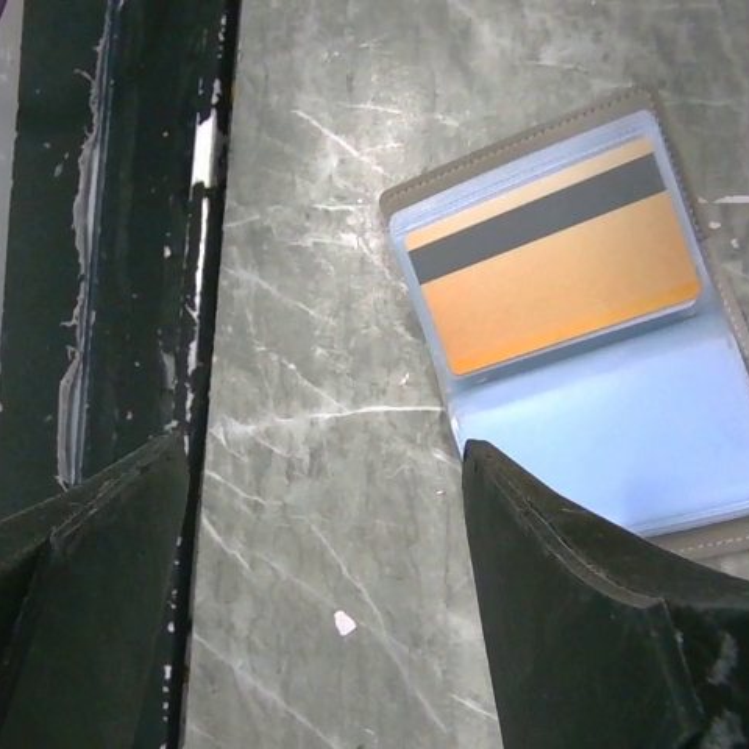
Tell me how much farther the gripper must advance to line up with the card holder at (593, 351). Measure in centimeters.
In the gripper's forward direction, the gap from the tips to the card holder at (593, 351) measures 7.1 cm.

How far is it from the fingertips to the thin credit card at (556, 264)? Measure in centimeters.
From the fingertips, the distance to the thin credit card at (556, 264) comes to 12.3 cm.

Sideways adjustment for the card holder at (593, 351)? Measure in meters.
To line the gripper up with the card holder at (593, 351), it needs to move 0.089 m to the right.

